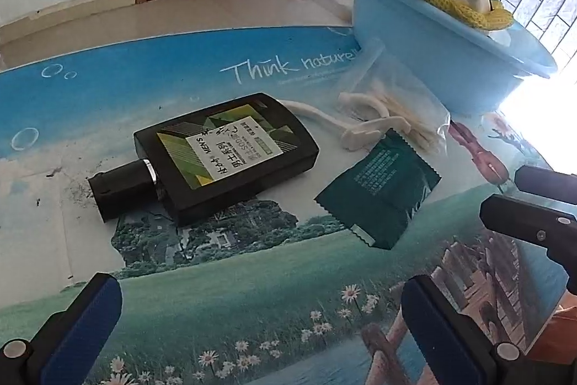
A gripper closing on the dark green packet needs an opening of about 48 mm.
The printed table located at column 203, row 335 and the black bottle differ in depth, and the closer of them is the printed table.
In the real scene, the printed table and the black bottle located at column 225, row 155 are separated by 87 mm, point to point.
